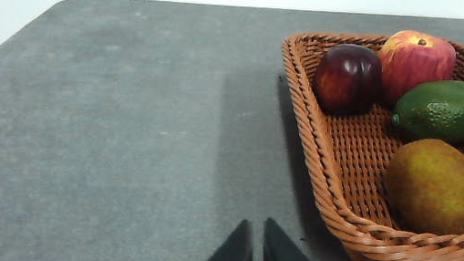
Prompt: Tell me whether the brownish-orange fruit at [438, 187] has to head closer to the camera or farther from the camera to reach the red fruit at [417, 63].
A: closer
B: farther
Response: B: farther

Prompt: Is the dark purple fruit at [347, 77] more than 110 mm in width?
A: No
B: Yes
Response: A: No

Prompt: i need to know: does the brownish-orange fruit at [438, 187] go farther from the camera or closer to the camera when it's moved to the dark purple fruit at [347, 77]?
A: closer
B: farther
Response: B: farther

Prompt: In this image, would the dark purple fruit at [347, 77] be right or left of the brownish-orange fruit at [438, 187]?
A: left
B: right
Response: A: left

